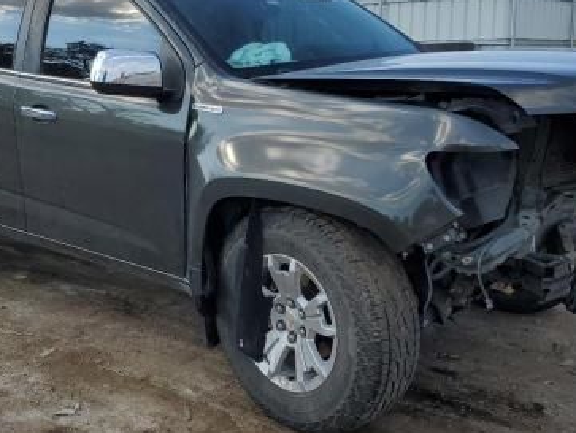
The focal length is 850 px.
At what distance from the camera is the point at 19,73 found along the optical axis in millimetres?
4321

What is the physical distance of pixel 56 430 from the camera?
3.47 meters

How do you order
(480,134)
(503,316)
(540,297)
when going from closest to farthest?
(480,134) → (540,297) → (503,316)

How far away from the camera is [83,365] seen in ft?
13.5

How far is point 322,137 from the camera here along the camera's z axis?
3.15 meters

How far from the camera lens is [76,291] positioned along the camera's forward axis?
206 inches

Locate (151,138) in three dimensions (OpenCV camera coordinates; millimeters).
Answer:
(-602, -343, 3705)

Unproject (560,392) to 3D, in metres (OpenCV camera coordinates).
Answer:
(1.23, 0.79, 3.98)

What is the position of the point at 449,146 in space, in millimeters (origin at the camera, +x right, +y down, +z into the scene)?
(535, -233, 2872)

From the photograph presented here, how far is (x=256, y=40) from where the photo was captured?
12.8ft

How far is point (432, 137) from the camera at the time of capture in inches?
114

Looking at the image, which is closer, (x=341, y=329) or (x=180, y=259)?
(x=341, y=329)

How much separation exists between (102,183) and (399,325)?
1625 millimetres

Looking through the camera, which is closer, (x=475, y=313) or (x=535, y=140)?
(x=535, y=140)

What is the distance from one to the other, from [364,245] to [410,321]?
0.32 m

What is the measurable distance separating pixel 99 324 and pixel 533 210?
246 cm

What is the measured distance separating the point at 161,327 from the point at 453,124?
2340mm

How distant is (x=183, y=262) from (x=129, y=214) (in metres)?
0.38

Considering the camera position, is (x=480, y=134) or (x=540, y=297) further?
(x=540, y=297)

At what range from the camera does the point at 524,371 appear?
4.20 m

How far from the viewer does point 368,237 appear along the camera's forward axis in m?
3.20

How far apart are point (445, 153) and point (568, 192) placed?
791mm

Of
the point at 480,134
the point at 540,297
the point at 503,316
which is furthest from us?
the point at 503,316
